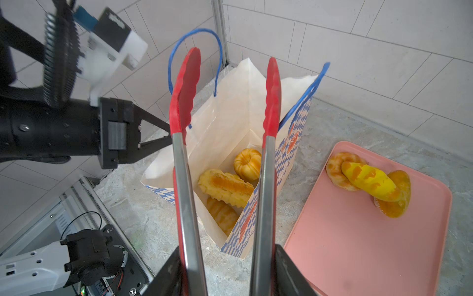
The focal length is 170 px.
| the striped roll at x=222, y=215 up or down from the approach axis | down |
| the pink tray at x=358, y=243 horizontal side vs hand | right |
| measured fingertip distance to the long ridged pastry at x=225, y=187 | 27.6 cm |
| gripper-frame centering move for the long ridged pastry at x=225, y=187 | 0.3 cm left, 13.0 cm down |
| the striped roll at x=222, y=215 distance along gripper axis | 23.3 cm |
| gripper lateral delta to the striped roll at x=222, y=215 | 0.9 cm left |
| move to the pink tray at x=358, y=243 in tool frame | 30.7 cm right, 24.6 cm down, 19.6 cm forward |
